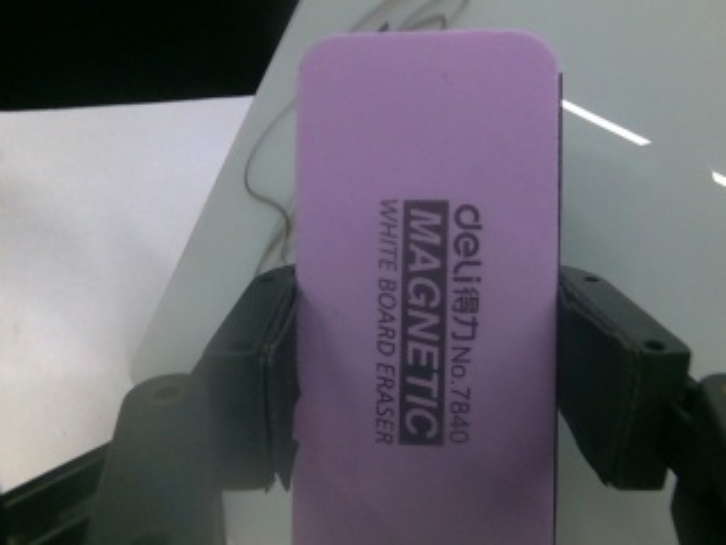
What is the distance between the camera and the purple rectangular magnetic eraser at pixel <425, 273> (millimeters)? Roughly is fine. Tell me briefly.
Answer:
Approximately 86 millimeters.
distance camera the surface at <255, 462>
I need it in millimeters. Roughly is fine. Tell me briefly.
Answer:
Roughly 74 millimeters from the viewpoint.
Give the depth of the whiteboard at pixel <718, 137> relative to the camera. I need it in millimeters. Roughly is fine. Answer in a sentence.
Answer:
The camera is 128 millimeters from the whiteboard at pixel <718, 137>.
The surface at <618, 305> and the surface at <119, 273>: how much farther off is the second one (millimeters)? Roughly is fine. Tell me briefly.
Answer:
Estimated 224 millimeters.
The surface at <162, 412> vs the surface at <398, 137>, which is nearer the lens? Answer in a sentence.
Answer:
The closer one is the surface at <162, 412>.
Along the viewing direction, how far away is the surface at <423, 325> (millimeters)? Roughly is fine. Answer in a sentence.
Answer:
The depth is 86 millimeters.
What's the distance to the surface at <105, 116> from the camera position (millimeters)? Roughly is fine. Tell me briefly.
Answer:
Around 442 millimeters.
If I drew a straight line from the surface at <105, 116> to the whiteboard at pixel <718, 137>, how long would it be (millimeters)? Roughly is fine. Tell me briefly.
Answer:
Around 462 millimeters, point to point.
